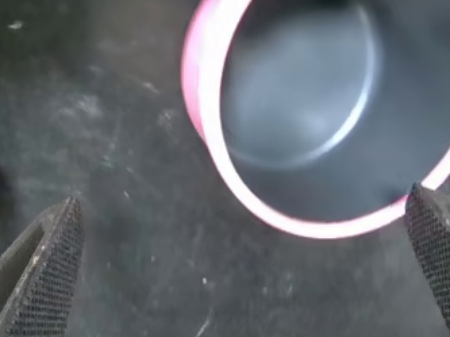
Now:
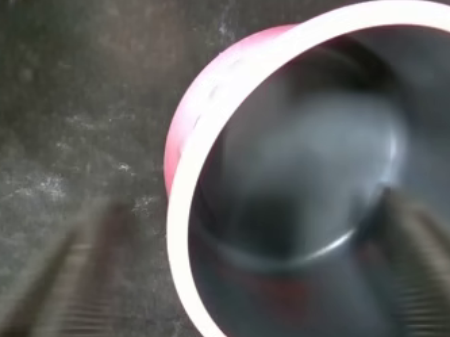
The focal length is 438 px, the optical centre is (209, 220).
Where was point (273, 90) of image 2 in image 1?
[267, 9]
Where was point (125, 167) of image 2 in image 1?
[148, 85]
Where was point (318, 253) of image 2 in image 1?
[314, 155]
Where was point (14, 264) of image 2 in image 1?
[58, 179]
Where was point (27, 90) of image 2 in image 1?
[64, 20]
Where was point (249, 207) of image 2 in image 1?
[253, 116]
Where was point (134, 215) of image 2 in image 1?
[160, 127]
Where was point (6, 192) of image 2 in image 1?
[51, 113]
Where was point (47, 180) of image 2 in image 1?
[86, 100]
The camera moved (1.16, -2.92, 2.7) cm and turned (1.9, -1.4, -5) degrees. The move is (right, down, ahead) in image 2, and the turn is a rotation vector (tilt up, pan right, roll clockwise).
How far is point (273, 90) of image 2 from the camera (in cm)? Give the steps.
In image 1: (267, 9)
Lens distortion: small
Without the rotation = (267, 9) rotated by (-1.9, 1.4, 5) degrees = (294, 32)
Parallax in y = 32 − 90 = -58 px
Pixels from centre = 32 − 220 = -188 px
Depth = (focal length × move down − pixels from centre × move ahead) / parallax = (438 × (-2.92) − (-188) × 2.7) / (-58) = (-1278.96 − (-507.6)) / (-58) = -771.36 / (-58) = 13.3 cm
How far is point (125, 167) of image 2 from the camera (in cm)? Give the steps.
In image 1: (148, 85)
Lens distortion: small
Without the rotation = (148, 85) rotated by (-1.9, 1.4, 5) degrees = (171, 97)
Parallax in y = 97 − 167 = -70 px
Pixels from centre = 97 − 220 = -123 px
Depth = (focal length × move down − pixels from centre × move ahead) / parallax = (438 × (-2.92) − (-123) × 2.7) / (-70) = (-1278.96 − (-332.1)) / (-70) = -946.86 / (-70) = 13.5 cm
